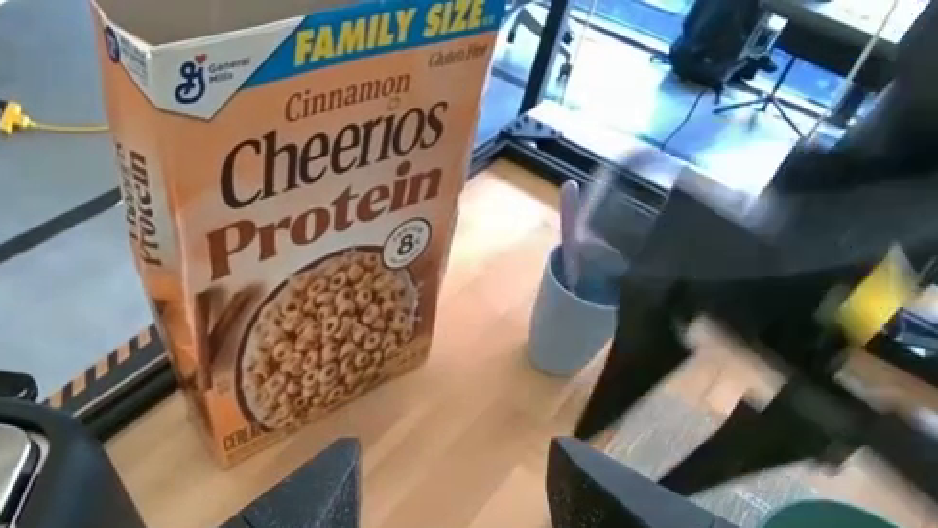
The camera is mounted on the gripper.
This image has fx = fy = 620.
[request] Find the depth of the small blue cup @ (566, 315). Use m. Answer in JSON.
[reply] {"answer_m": 0.488}
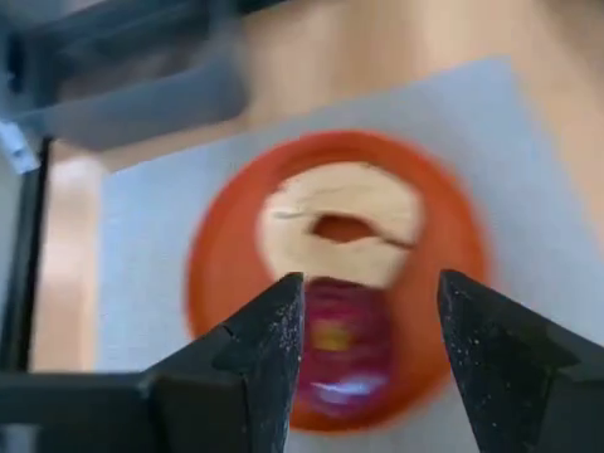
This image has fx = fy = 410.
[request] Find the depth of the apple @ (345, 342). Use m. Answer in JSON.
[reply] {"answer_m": 0.192}
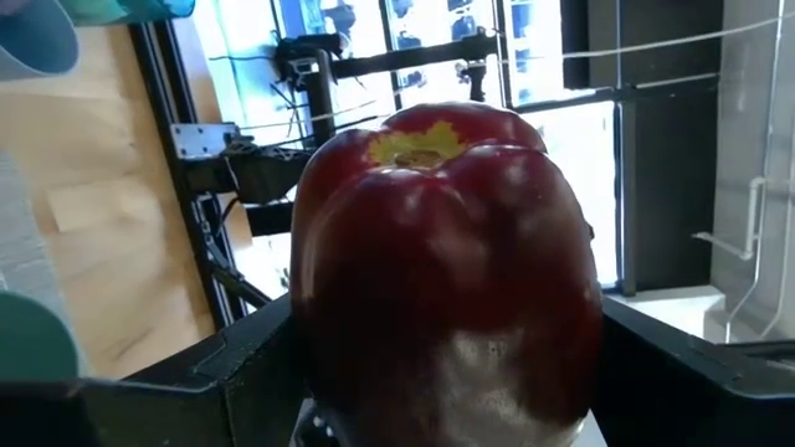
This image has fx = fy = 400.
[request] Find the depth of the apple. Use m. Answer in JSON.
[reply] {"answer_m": 0.068}
